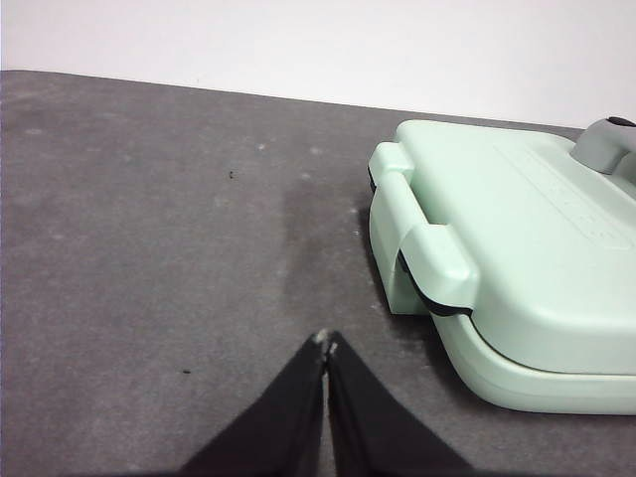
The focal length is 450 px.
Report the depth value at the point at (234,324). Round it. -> 28 centimetres
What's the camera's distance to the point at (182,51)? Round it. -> 64 centimetres
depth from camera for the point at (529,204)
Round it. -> 28 centimetres
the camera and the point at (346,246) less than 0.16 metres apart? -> no
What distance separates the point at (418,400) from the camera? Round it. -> 26 centimetres
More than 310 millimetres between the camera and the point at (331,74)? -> yes
